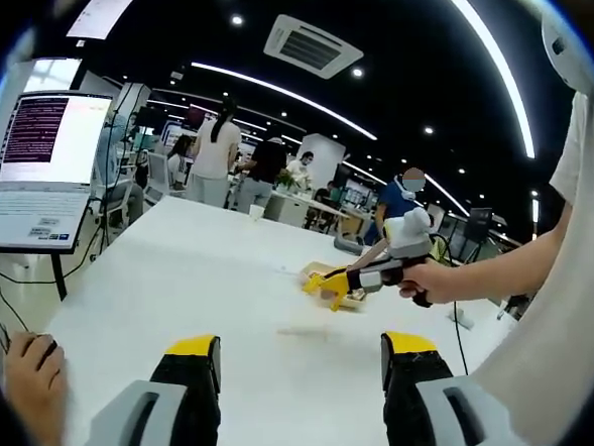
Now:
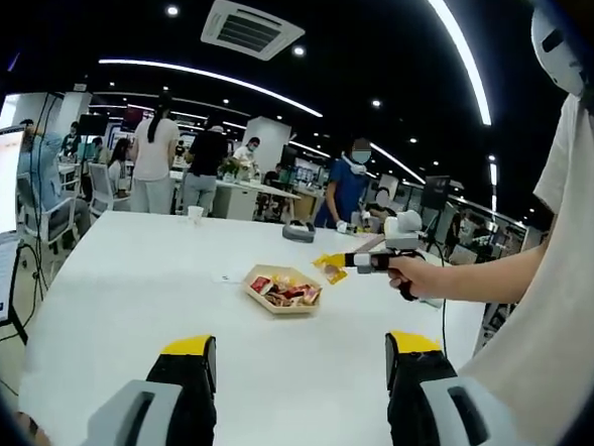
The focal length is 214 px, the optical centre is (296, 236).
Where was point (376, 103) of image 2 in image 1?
[429, 130]
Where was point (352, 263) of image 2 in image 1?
moved
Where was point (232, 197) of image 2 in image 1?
[284, 207]
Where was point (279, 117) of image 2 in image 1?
[335, 136]
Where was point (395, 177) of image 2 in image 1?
[442, 207]
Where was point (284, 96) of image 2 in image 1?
[341, 115]
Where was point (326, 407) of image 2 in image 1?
[364, 383]
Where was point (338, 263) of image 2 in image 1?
moved
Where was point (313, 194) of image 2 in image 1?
[361, 216]
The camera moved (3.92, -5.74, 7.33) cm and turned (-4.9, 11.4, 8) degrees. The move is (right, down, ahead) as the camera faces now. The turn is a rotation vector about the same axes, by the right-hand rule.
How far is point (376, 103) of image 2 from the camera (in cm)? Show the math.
Same point in image 1: (429, 130)
Lens distortion: too large to triangulate
Depth by eye ≈ 300.6 cm
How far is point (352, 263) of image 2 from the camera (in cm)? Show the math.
Same point in image 1: it moved, so can't triangulate
Depth by eye ≈ 39.0 cm
